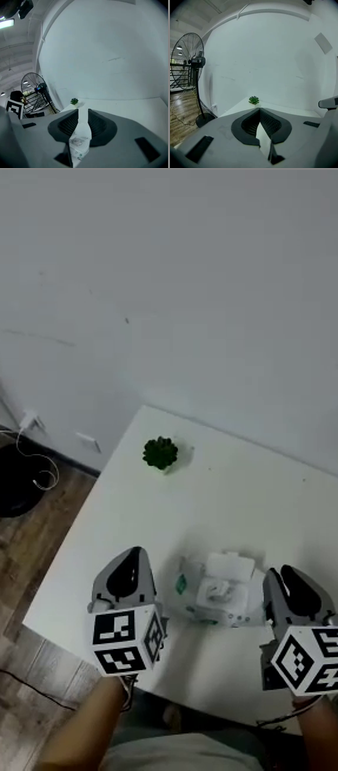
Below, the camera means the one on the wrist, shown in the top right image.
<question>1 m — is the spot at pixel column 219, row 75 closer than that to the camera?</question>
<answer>yes</answer>
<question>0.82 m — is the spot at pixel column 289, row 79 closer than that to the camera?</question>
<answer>yes</answer>
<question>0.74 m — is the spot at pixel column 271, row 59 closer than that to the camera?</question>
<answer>yes</answer>
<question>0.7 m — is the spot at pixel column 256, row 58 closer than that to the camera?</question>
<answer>yes</answer>
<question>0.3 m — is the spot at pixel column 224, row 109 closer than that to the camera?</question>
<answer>no</answer>
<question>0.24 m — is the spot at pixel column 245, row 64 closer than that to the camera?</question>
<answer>no</answer>
